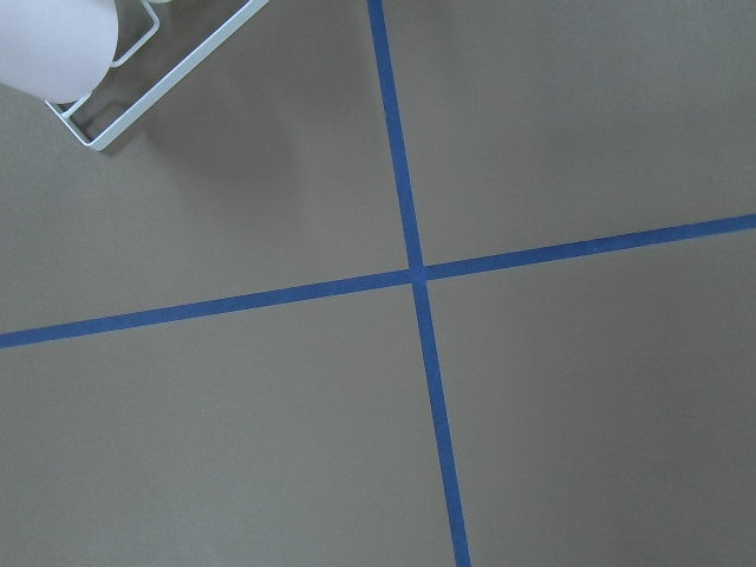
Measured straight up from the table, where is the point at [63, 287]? About 0.0 inches.
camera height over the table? About 14.7 inches.
